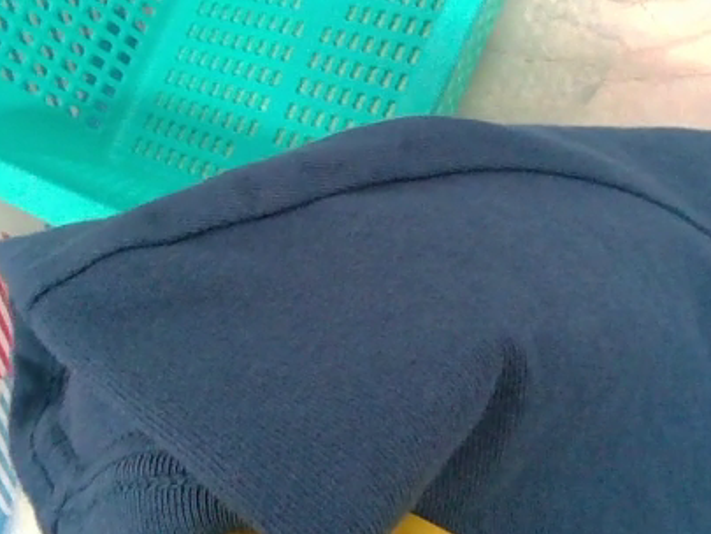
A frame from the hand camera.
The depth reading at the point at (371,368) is 8 cm.
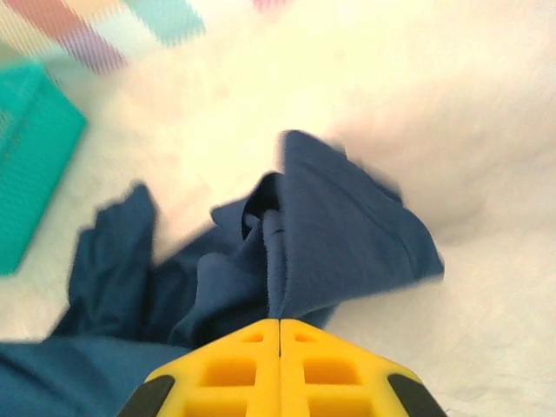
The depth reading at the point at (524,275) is 22 cm.
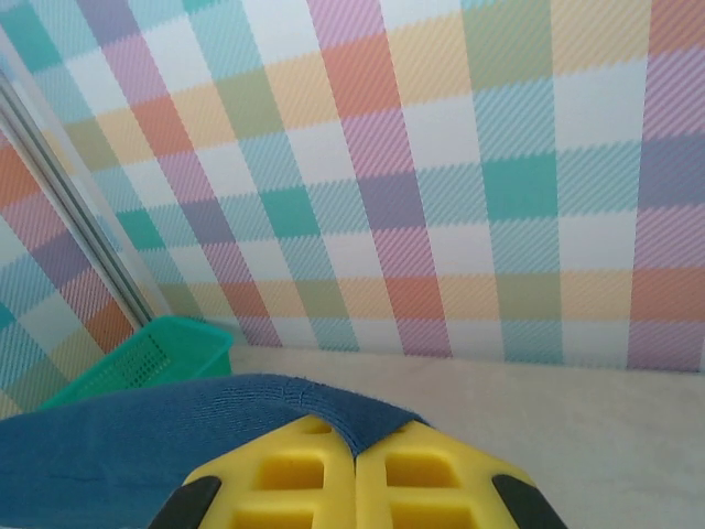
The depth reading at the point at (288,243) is 74 cm.
